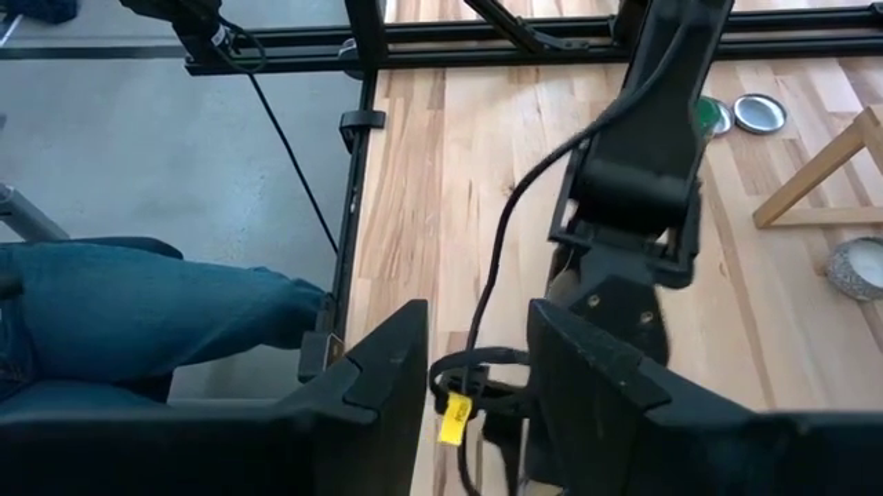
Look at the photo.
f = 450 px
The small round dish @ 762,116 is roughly 63 millimetres across.
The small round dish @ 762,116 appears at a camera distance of 553 millimetres.
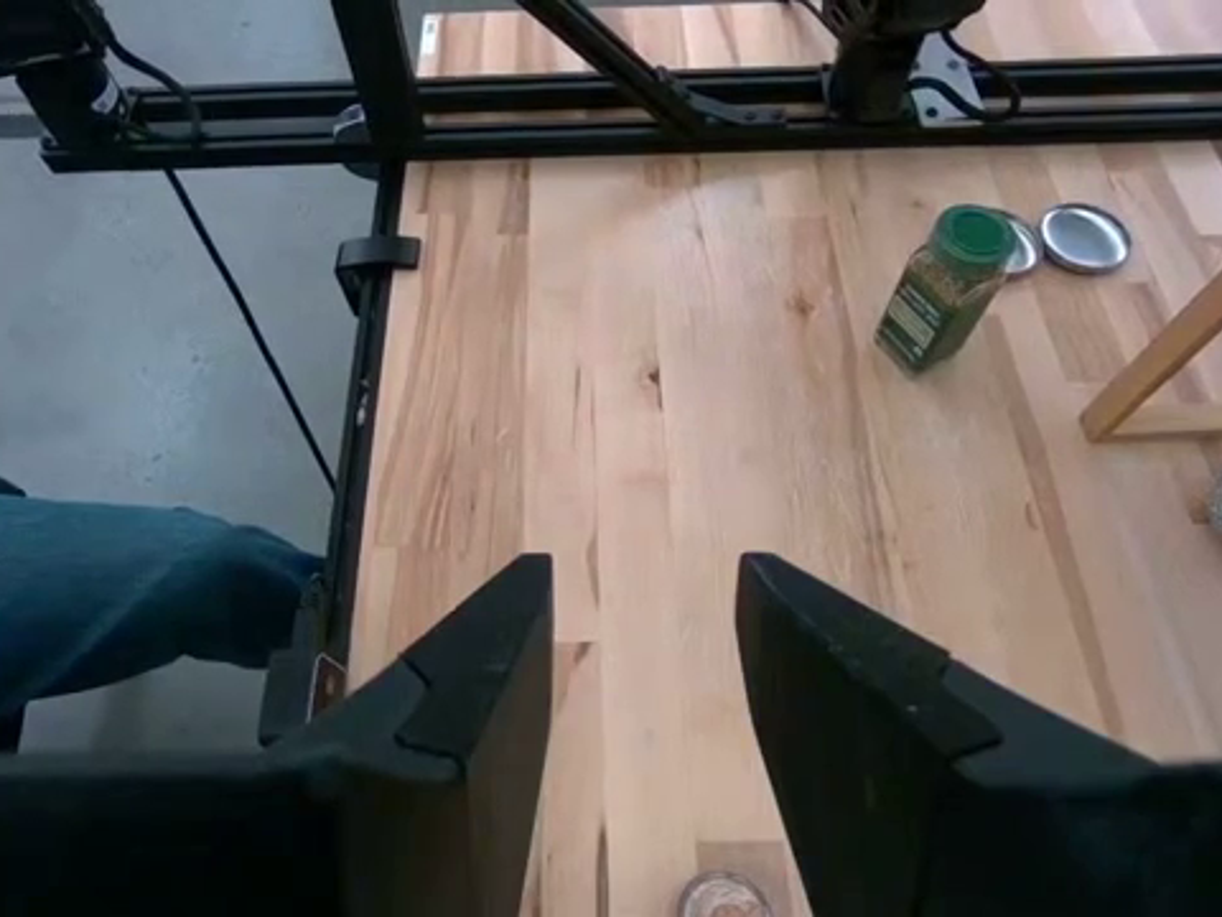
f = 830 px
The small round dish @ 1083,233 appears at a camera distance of 584 millimetres.
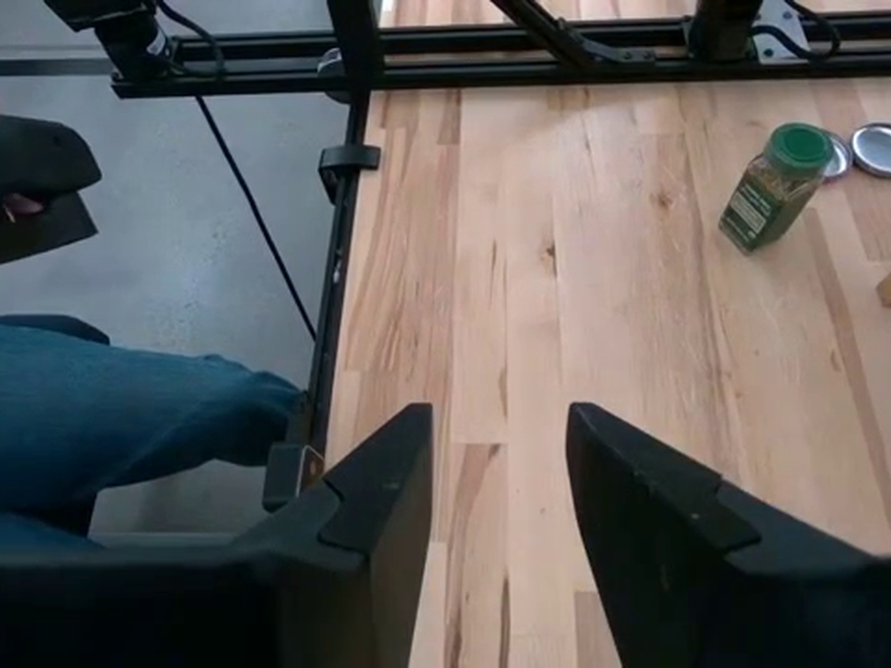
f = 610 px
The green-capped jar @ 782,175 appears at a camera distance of 440 millimetres.
